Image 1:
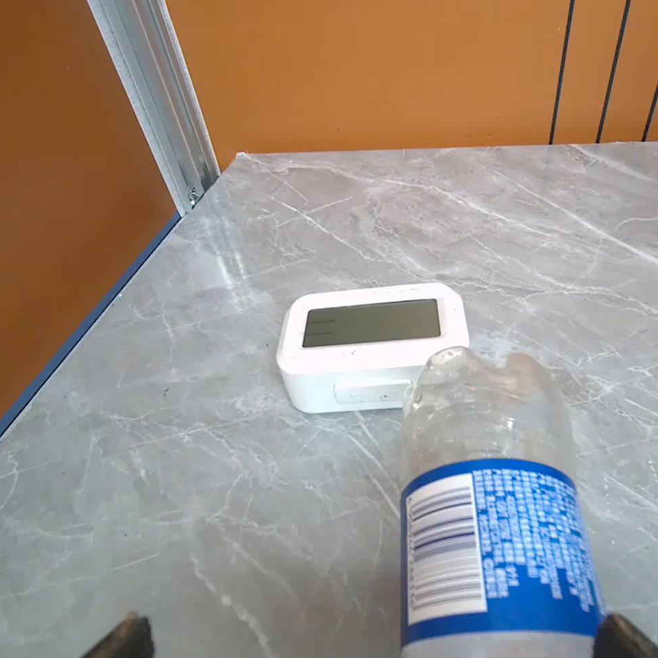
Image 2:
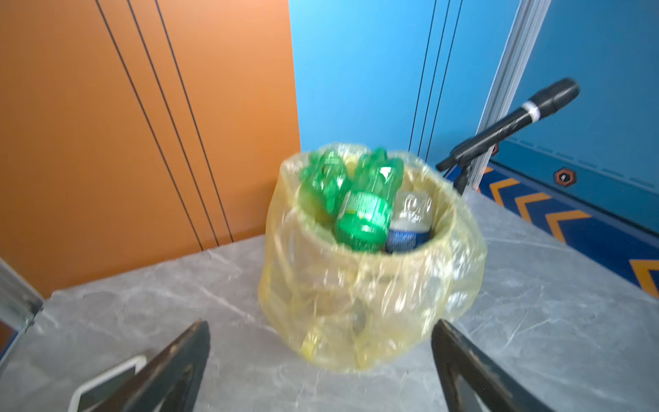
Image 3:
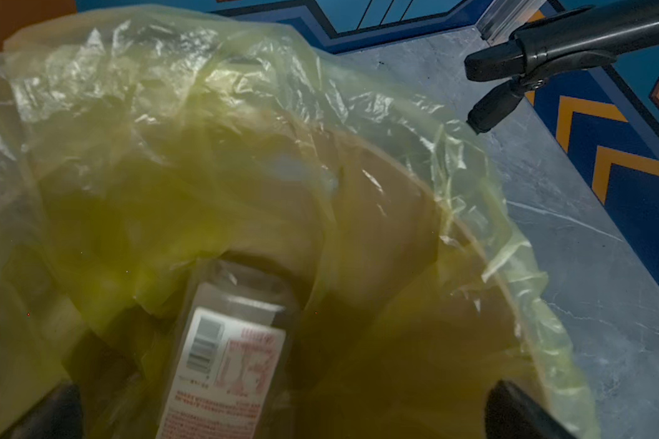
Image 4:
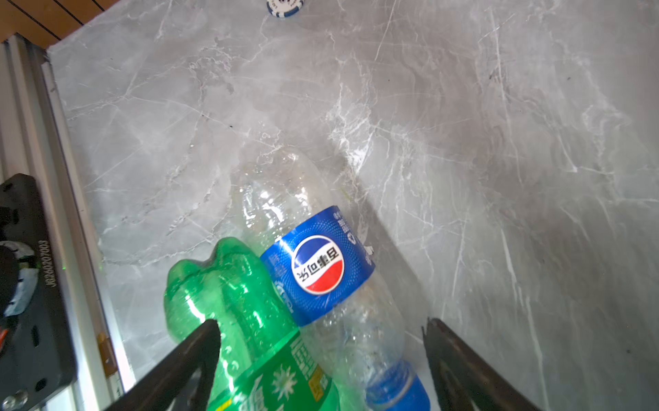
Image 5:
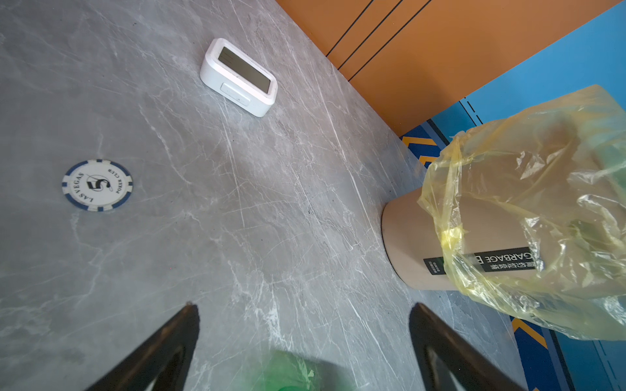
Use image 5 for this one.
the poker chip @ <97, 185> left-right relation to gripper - Left
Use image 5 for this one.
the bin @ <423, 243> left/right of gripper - Right
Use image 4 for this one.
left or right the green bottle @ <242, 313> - Left
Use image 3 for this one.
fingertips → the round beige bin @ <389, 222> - 4 inches
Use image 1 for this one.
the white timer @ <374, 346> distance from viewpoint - 8 inches
